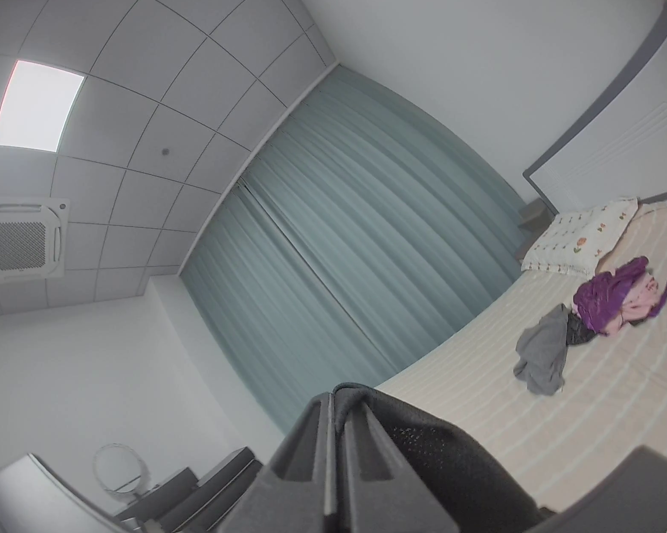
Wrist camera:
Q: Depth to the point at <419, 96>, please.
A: Approximately 1.491 m.
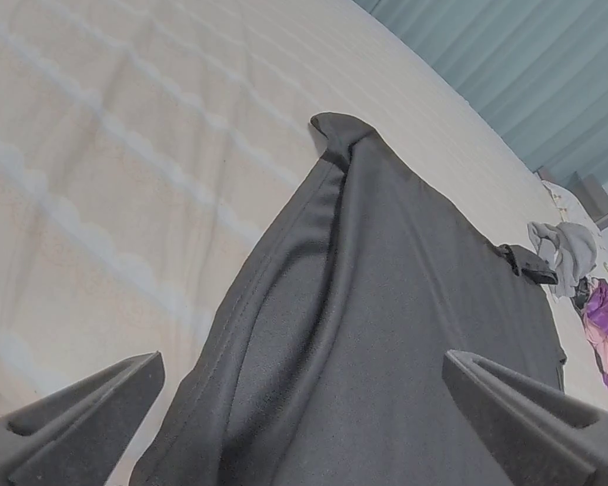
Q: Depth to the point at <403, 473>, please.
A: Approximately 0.184 m.
